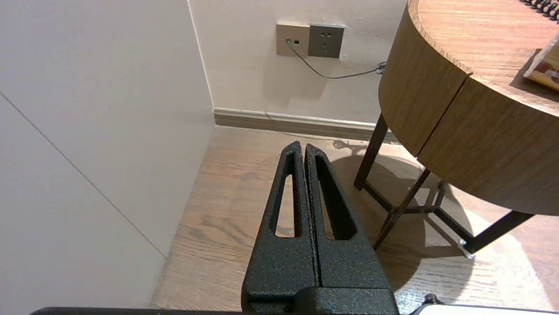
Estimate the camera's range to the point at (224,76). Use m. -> 0.912 m
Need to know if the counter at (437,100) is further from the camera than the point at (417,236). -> no
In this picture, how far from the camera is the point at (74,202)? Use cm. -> 49.9 cm
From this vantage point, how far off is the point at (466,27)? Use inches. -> 14.8 in
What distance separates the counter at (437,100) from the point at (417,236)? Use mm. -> 643 mm
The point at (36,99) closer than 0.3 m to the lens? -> no
